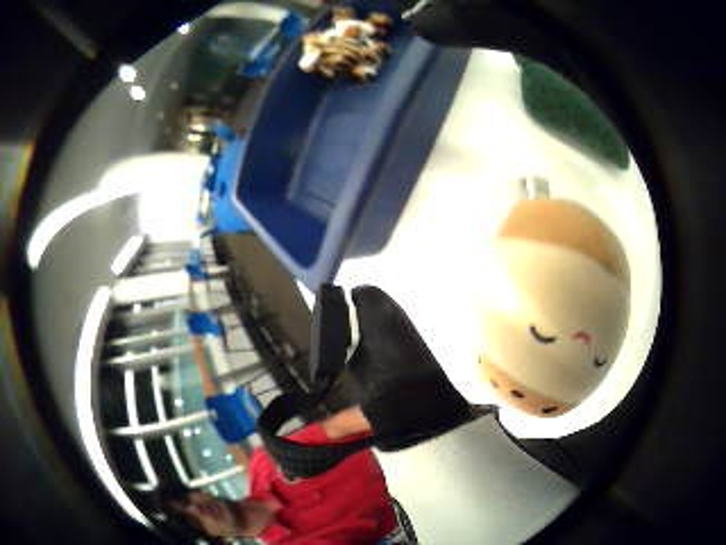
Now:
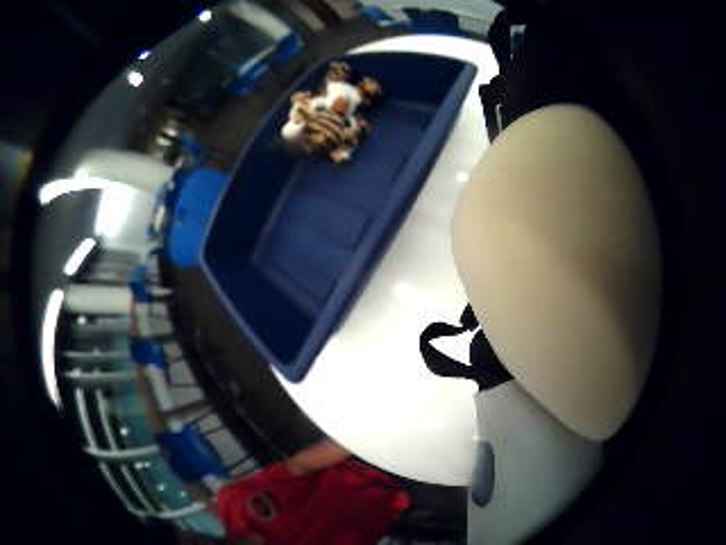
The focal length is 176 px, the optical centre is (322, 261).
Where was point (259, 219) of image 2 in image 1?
[292, 153]
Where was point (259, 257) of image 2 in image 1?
[296, 193]
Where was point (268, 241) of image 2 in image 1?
[304, 175]
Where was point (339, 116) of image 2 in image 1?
[353, 39]
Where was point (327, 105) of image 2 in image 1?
[339, 34]
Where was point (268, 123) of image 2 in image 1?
[284, 65]
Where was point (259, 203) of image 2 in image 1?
[289, 136]
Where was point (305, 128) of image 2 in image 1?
[321, 54]
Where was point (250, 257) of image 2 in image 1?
[287, 195]
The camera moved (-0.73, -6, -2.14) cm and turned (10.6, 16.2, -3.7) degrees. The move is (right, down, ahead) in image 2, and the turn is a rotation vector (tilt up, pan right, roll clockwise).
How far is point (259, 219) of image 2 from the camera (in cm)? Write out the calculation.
Same point in image 1: (292, 153)
Lens distortion: too large to triangulate
Depth ~ 27.6 cm
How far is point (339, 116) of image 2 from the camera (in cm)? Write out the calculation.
Same point in image 1: (353, 39)
Lens distortion: too large to triangulate
Depth ~ 18.5 cm
